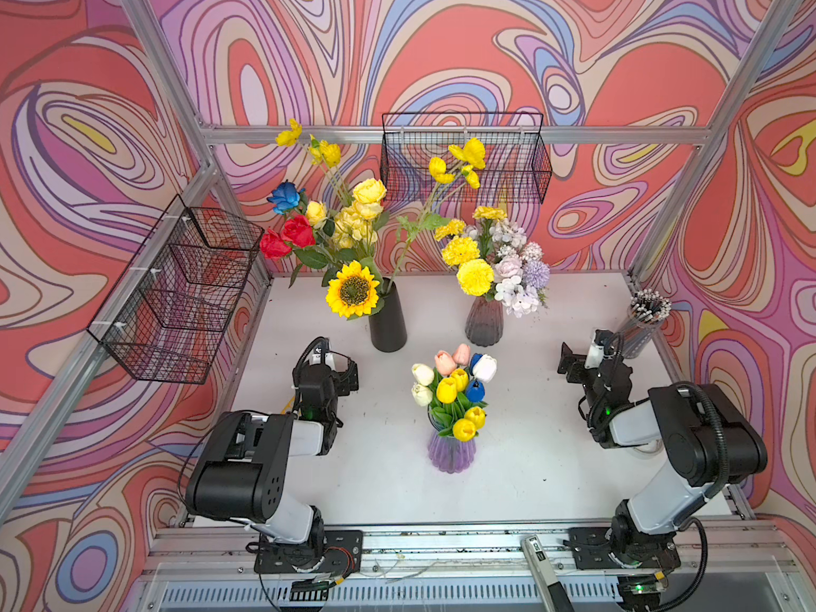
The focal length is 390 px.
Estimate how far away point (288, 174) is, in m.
1.006
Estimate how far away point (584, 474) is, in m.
0.845
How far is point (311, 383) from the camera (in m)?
0.713
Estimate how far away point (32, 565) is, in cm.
53.3
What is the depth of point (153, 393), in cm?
77.9
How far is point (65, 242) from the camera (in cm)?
58.7
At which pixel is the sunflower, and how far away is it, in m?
(353, 291), 0.669 m
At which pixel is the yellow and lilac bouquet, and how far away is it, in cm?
(490, 253), 91.9 cm
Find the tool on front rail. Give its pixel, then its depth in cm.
(536, 559), 70.8 cm
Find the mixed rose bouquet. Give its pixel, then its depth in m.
(343, 223), 0.764 m
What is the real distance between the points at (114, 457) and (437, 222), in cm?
73.2
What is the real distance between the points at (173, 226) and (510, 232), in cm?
70.2
